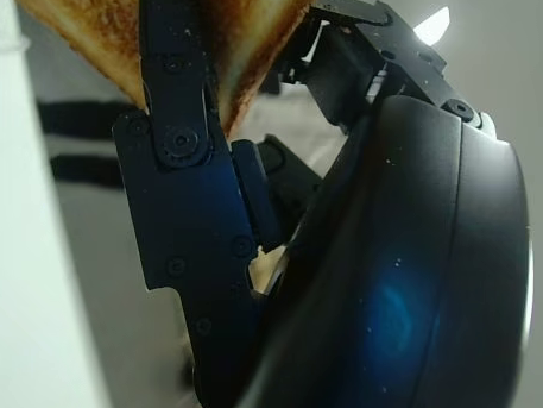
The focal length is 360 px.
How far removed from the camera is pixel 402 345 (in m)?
0.055

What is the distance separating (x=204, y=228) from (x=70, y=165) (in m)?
0.564

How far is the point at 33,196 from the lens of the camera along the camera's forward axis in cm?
46.5

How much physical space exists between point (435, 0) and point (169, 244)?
442.4 centimetres

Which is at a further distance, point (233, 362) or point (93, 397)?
point (93, 397)

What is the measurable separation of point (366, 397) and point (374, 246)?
2.2 centimetres

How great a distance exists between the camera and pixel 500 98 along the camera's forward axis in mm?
3011

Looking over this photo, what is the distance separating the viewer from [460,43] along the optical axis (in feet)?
10.899

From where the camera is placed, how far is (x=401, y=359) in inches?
2.16

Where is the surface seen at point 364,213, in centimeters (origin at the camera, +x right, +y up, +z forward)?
(1.6, -0.2, 6.0)

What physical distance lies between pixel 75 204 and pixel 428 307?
0.593m

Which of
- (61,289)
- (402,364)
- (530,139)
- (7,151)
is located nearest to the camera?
(402,364)

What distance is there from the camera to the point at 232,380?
72mm

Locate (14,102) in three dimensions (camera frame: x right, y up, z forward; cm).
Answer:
(-32.7, 12.9, 44.7)

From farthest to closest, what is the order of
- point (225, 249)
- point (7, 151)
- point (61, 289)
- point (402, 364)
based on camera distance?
point (61, 289)
point (7, 151)
point (225, 249)
point (402, 364)

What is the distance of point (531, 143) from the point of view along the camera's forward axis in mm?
2812

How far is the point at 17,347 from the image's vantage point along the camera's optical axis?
415mm

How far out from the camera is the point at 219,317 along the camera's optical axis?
0.074m

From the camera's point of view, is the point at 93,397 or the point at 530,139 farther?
the point at 530,139

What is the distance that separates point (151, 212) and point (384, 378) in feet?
0.172

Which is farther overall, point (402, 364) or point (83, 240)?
point (83, 240)

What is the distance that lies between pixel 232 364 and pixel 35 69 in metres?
0.571

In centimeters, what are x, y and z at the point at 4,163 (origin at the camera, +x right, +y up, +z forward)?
(-31.7, 4.8, 42.1)
